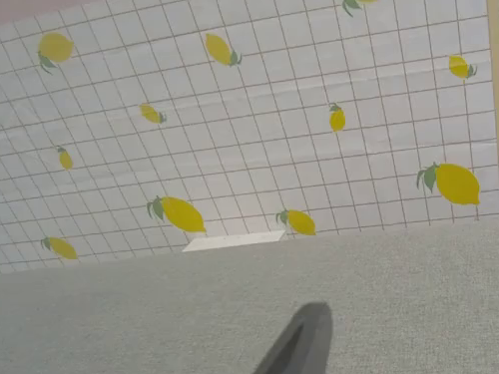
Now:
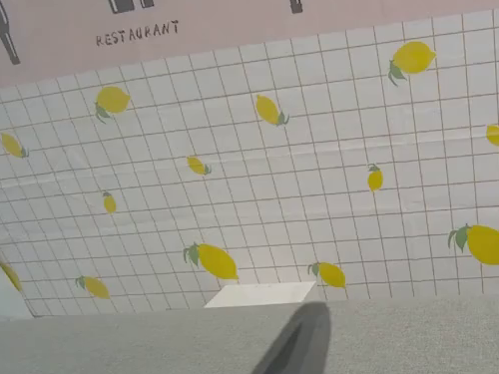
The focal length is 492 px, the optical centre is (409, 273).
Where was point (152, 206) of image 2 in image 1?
[109, 160]
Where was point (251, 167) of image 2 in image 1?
[208, 112]
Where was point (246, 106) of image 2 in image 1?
[195, 46]
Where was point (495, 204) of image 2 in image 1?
[462, 141]
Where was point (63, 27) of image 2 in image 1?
out of view
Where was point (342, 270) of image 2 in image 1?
[311, 217]
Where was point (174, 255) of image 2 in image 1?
[138, 210]
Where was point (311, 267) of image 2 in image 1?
[279, 216]
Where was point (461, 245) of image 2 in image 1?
[430, 185]
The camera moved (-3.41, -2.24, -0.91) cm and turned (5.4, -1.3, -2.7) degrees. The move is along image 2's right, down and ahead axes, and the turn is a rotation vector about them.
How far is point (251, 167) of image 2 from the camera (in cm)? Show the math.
Match in image 1: (208, 112)
Lens distortion: small
Corrected for the turn = (208, 112) rotated by (-5.4, 1.3, 2.7) degrees = (232, 154)
Parallax in x = 232 - 251 = -19 px
Pixels from centre = 232 - 409 = -177 px
Depth = (focal length × move right - pixels from centre × move ahead) / parallax = (492 × (-3.41) - (-177) × (-0.91)) / (-19) = (-1677.72 - 161.07) / (-19) = -1838.79 / (-19) = 96.8 cm
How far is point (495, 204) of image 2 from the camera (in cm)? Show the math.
Match in image 1: (462, 141)
Lens distortion: small
Corrected for the turn = (462, 141) rotated by (-5.4, 1.3, 2.7) degrees = (477, 192)
Parallax in x = 477 - 495 = -18 px
Pixels from centre = 477 - 409 = 68 px
Depth = (focal length × move right - pixels from centre × move ahead) / parallax = (492 × (-3.41) - 68 × (-0.91)) / (-18) = (-1677.72 - (-61.88)) / (-18) = -1615.84 / (-18) = 89.8 cm
